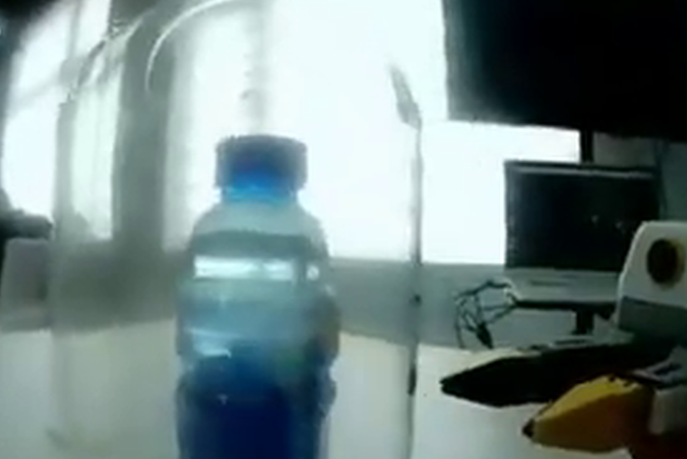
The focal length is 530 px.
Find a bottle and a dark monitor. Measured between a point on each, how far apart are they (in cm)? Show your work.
Bottle: pixel (259, 322), depth: about 20.0 cm
Dark monitor: pixel (555, 41), depth: about 91.7 cm
Gap in the image plane: about 77.8 cm
Depth gap = 91.7 - 20.0 = 71.7 cm
Distance = sqrt(gap in the image plane^2 + depth gap^2) = sqrt(77.8^2 + 71.7^2) = 105.8 cm
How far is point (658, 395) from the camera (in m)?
0.175
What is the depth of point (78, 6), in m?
2.976
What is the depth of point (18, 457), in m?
0.414
